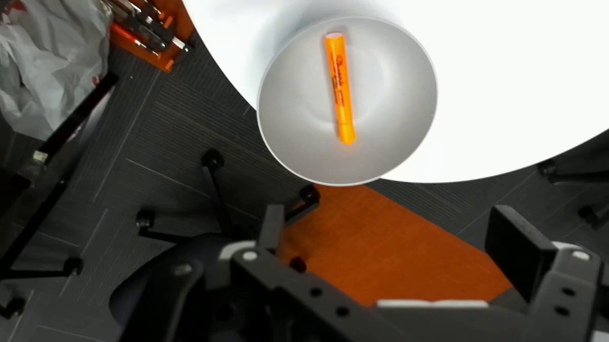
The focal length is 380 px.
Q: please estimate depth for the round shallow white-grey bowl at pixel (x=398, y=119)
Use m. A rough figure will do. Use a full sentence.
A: The round shallow white-grey bowl at pixel (x=398, y=119) has a depth from the camera of 0.41 m.
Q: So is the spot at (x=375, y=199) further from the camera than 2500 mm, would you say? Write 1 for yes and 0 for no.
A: 0
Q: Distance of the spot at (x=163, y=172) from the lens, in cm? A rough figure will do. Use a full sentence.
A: The spot at (x=163, y=172) lies at roughly 130 cm from the camera.
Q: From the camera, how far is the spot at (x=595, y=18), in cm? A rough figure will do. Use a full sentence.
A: From the lens, the spot at (x=595, y=18) is about 39 cm away.
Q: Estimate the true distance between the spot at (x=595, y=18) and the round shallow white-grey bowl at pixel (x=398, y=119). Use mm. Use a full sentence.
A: The spot at (x=595, y=18) and the round shallow white-grey bowl at pixel (x=398, y=119) sit about 228 mm from each other.
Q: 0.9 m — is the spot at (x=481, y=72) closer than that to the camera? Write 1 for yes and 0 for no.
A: 1
